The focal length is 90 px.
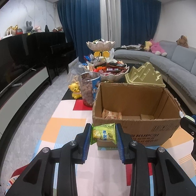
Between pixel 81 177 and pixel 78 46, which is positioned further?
pixel 78 46

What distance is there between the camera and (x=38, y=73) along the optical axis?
123.2cm

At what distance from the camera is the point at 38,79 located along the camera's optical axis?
124.3 cm

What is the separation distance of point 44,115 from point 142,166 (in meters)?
1.18

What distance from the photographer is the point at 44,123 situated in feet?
2.94

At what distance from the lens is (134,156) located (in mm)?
58

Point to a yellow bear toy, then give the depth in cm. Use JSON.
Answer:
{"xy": [75, 90], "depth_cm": 47.8}

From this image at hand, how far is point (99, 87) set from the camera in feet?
0.95

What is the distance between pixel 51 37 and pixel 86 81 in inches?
83.06

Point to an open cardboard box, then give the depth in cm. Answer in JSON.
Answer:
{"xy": [149, 131], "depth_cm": 18.6}

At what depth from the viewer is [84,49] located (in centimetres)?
235.0

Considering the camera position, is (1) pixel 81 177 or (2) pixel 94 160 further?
(2) pixel 94 160

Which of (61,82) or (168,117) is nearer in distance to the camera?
(168,117)

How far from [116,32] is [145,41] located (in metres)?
0.88

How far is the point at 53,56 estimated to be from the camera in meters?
1.59

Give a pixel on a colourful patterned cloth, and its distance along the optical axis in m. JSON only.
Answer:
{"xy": [68, 125], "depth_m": 0.357}

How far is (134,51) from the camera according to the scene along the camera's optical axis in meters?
1.74

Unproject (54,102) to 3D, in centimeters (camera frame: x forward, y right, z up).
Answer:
(120.2, -60.6, -5.0)

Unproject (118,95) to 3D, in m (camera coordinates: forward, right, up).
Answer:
(0.313, 0.069, 0.008)

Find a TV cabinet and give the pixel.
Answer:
(18, 90)

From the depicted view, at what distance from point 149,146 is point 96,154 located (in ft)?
0.58

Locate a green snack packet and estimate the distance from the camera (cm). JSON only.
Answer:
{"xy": [103, 133], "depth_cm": 10.5}
